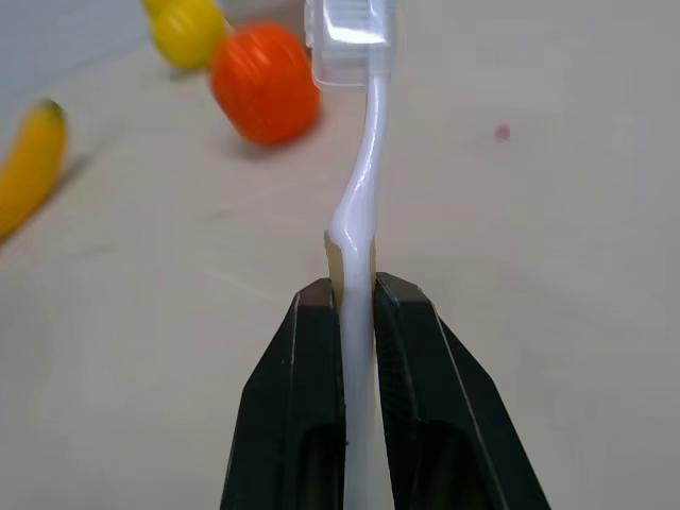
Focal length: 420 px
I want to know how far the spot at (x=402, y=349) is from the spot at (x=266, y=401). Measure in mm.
22 millimetres

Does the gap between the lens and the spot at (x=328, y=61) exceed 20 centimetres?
nope

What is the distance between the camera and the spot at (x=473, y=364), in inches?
2.6 inches

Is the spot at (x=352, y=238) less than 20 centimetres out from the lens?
yep

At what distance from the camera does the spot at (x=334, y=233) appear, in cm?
9.4 centimetres

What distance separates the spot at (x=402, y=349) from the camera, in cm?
6.7 centimetres

